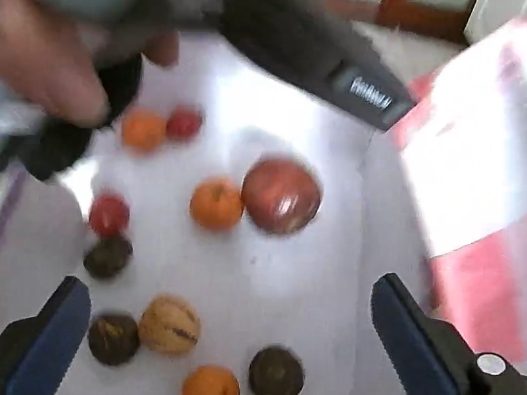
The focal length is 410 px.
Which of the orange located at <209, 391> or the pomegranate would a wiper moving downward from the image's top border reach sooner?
the pomegranate
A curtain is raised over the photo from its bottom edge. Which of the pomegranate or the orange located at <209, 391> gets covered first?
the orange
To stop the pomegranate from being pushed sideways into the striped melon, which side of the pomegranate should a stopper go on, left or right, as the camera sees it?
left
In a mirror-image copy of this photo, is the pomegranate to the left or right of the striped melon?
left
